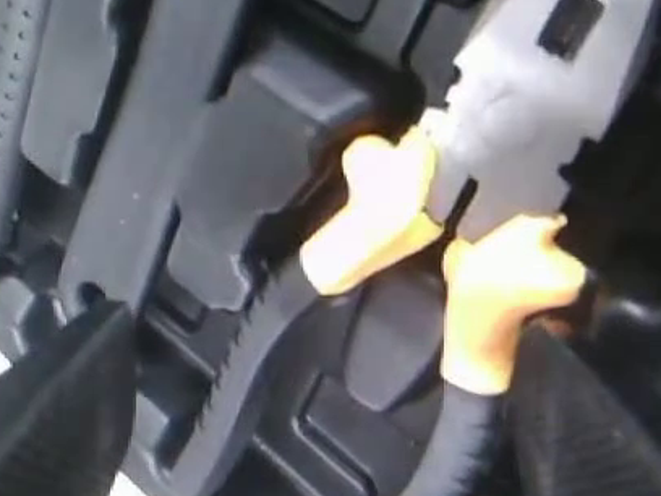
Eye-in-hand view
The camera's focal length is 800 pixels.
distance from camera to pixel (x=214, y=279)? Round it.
Roughly 6 inches from the viewpoint.

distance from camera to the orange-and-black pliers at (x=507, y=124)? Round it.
Roughly 5 inches from the viewpoint.

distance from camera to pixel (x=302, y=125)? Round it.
Roughly 6 inches from the viewpoint.

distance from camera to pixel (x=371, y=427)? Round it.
Roughly 7 inches from the viewpoint.

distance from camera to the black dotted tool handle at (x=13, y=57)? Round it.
Roughly 7 inches from the viewpoint.

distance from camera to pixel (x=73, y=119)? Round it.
Roughly 7 inches from the viewpoint.

